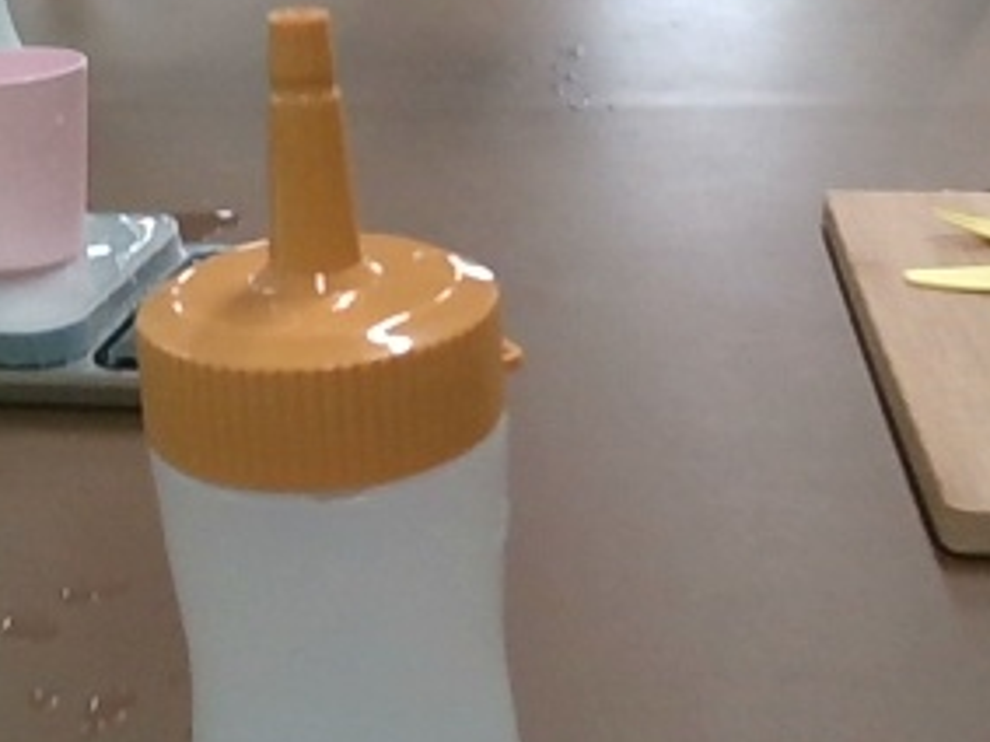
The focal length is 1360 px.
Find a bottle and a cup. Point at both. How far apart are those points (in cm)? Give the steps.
Bottle: at (320, 369), depth ≈ 17.6 cm
Cup: at (1, 113), depth ≈ 53.2 cm
Offset across the image ≈ 18.6 cm
Depth offset = 53.2 - 17.6 = 35.6 cm
Distance = sqrt(offset across the image^2 + depth offset^2) = sqrt(18.6^2 + 35.6^2) = 40.2 cm
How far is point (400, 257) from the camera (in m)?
0.20
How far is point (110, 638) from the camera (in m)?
0.39
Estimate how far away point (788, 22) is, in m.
1.24
